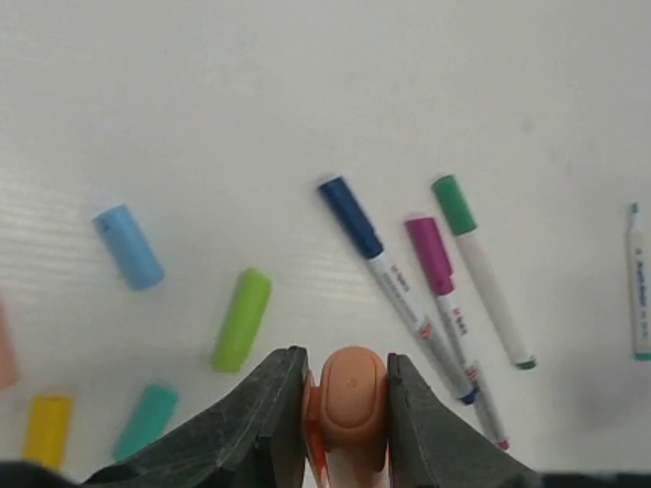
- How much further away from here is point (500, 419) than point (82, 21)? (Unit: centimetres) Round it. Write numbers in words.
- ten centimetres
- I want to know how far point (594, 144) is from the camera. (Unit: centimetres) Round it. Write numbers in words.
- thirty-nine centimetres
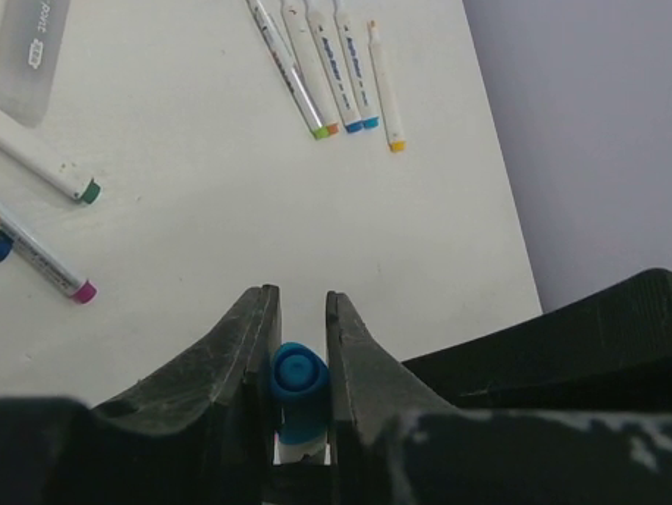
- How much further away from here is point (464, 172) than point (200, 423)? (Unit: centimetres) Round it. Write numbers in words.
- fifty-one centimetres
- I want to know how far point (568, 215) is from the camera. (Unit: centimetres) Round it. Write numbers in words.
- sixty-nine centimetres
